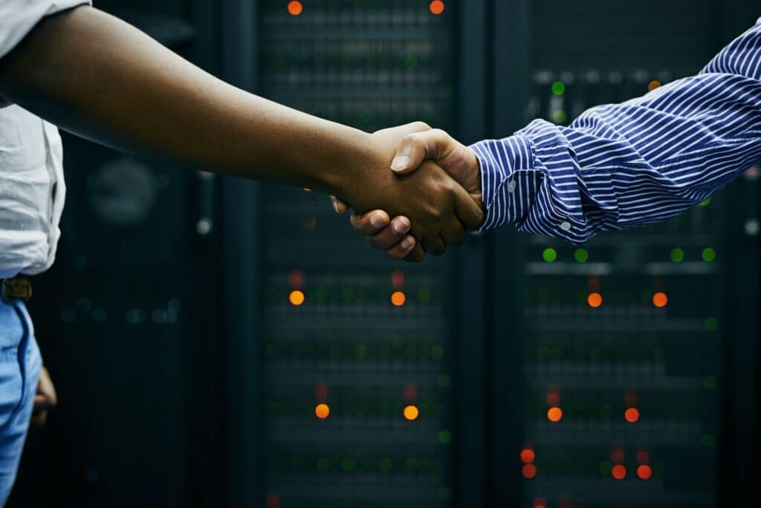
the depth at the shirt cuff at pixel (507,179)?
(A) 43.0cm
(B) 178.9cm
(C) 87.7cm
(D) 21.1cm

(C) 87.7cm

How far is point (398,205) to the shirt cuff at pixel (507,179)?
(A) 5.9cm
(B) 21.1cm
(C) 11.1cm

(C) 11.1cm

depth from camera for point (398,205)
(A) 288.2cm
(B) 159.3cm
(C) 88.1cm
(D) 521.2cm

(C) 88.1cm

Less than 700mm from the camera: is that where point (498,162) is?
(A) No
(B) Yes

(A) No

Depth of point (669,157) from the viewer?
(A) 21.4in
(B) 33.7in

(B) 33.7in

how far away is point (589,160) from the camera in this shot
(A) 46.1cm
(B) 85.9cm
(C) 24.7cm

(B) 85.9cm

